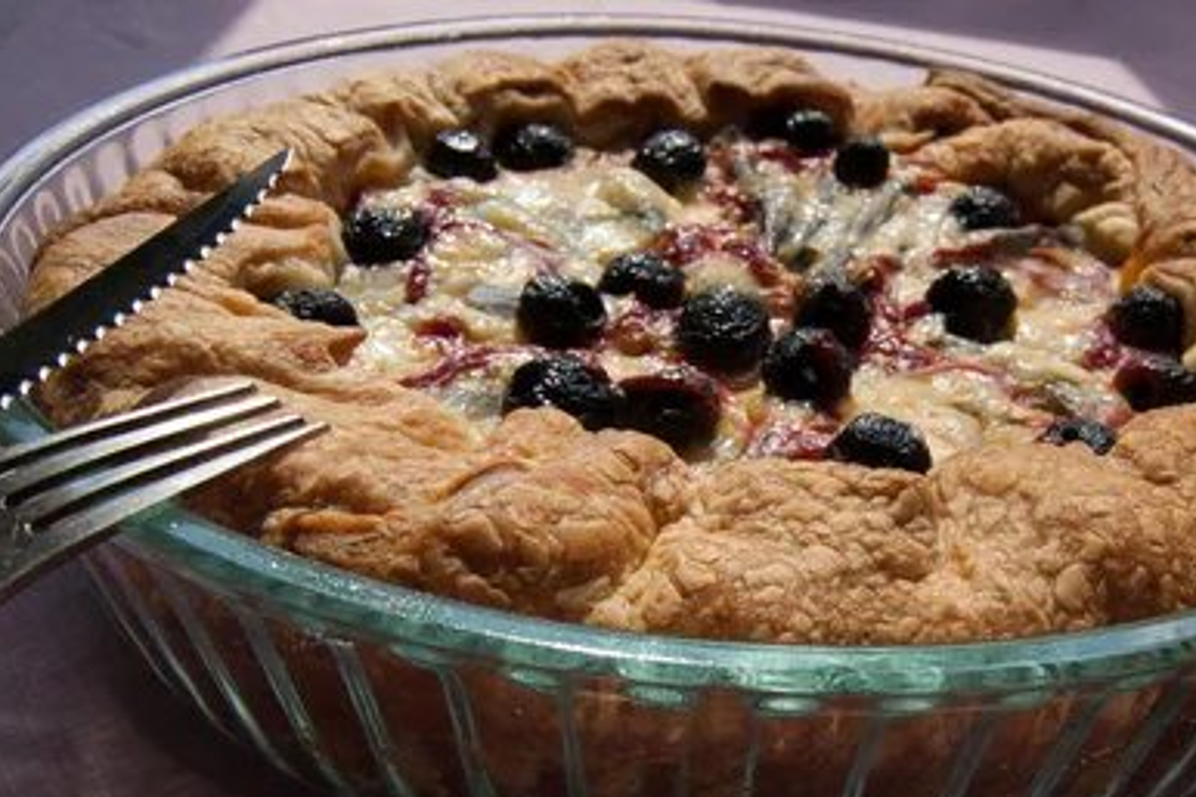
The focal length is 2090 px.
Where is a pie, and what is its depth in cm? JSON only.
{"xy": [751, 348], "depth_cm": 39.3}
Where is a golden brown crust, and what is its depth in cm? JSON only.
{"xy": [754, 516], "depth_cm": 32.9}
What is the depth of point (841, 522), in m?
0.325
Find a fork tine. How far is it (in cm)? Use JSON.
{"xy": [153, 482], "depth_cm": 29.8}
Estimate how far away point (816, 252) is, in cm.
44.1
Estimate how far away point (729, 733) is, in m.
0.299
